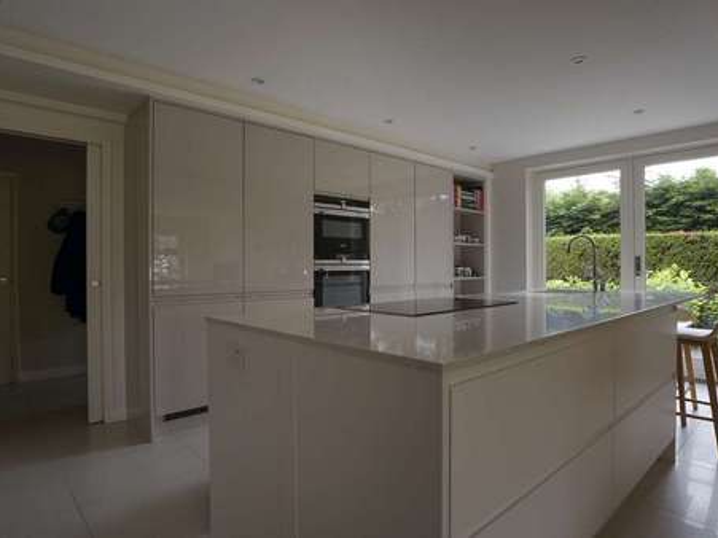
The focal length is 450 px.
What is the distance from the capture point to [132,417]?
3.42 m

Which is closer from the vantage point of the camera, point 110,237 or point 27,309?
point 110,237

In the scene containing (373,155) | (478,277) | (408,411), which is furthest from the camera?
(478,277)

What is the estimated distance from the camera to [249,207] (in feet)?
11.0

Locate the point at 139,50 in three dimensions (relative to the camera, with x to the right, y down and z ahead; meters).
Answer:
(-1.26, -1.27, 2.71)

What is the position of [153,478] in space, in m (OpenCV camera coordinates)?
(-1.07, 1.11, 2.46)

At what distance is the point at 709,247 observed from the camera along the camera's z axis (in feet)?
12.8

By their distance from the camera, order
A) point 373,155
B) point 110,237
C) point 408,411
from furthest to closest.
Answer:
1. point 373,155
2. point 110,237
3. point 408,411

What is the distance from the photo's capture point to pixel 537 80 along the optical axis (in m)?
2.93

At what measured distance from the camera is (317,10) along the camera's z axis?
7.30 feet

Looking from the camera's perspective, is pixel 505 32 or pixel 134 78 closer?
pixel 505 32

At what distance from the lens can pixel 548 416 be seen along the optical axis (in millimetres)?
1333

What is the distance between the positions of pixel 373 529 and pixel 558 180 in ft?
15.9

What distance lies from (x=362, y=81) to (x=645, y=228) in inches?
128

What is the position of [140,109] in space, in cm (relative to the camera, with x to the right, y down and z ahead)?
(-145, -108, 314)

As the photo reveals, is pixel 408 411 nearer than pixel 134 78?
Yes

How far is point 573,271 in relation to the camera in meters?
4.94

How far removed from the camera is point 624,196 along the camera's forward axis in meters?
4.40

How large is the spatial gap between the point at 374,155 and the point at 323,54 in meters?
1.56

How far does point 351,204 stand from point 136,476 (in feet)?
8.35

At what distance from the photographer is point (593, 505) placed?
63.6 inches

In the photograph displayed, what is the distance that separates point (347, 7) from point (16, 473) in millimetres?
2981

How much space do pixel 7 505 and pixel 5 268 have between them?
3019mm
